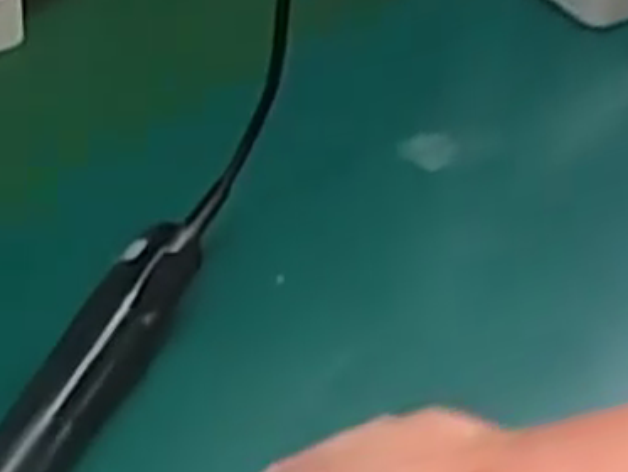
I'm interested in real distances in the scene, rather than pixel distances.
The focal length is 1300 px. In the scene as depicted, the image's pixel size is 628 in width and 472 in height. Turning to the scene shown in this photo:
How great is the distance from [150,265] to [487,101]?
305mm

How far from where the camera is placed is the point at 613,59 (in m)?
0.94

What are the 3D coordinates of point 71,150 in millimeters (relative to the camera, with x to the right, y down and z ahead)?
(-173, -61, 921)

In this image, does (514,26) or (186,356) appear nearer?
(186,356)

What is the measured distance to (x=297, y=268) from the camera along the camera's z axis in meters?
0.72

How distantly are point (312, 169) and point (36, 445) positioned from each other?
23.9cm

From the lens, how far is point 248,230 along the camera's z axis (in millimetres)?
698

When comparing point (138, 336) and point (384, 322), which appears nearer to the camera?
point (138, 336)

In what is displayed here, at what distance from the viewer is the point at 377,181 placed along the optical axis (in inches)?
30.12

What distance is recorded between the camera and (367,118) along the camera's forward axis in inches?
30.09

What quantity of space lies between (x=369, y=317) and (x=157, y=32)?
34.4 cm

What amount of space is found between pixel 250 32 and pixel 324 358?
0.38 meters

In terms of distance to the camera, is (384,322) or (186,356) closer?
(186,356)

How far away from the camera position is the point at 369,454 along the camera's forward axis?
50.8 centimetres

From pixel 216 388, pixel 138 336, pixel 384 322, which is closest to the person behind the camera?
pixel 138 336

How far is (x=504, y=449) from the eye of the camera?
49.7 centimetres

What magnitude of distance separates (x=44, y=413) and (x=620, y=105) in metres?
0.50

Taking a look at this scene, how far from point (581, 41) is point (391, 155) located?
0.750ft

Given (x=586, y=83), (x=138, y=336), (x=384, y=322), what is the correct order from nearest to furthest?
1. (x=138, y=336)
2. (x=384, y=322)
3. (x=586, y=83)

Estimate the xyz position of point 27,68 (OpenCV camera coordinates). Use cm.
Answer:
(-19.8, -11.6, 89.2)

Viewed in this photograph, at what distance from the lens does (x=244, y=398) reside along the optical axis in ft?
2.27

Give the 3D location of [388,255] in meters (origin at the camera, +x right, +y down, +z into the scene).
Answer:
(0.043, 0.011, 0.762)

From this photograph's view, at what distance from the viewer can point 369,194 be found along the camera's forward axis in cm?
76.0
